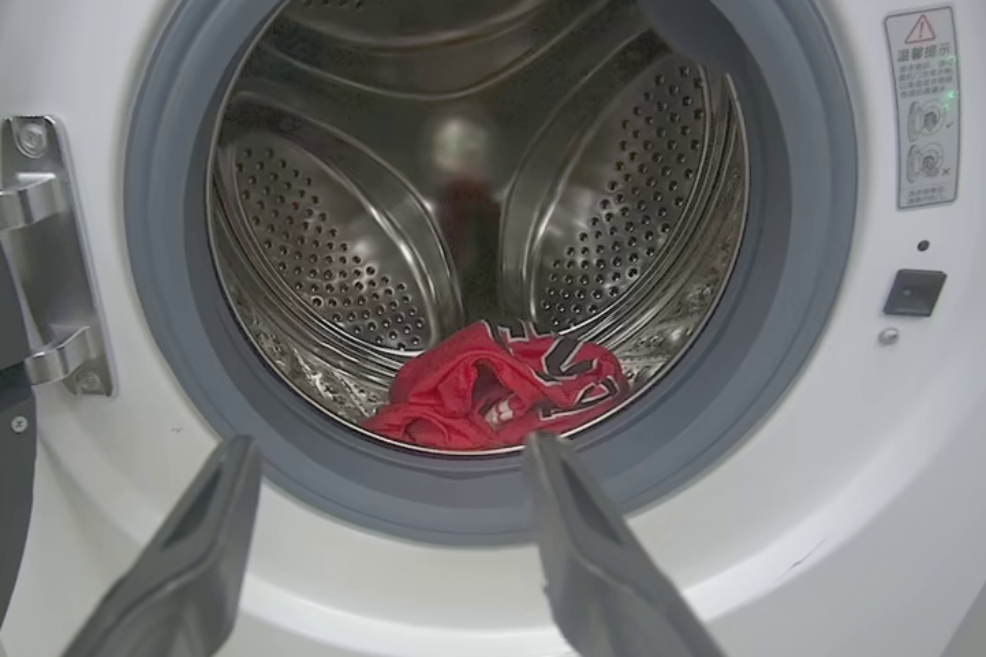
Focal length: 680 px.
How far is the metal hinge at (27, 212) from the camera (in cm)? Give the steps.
Real span ≈ 12.6 cm
Edges: (8, 117), (64, 386)
Apparent span = √((64 − 8)² + (386 − 117)²) = 275 px
Distance = focal length × real span / apparent span = 680 × 12.6 / 275 = 31.2 cm
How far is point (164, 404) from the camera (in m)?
0.377
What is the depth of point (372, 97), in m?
0.641
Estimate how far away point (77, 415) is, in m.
0.380
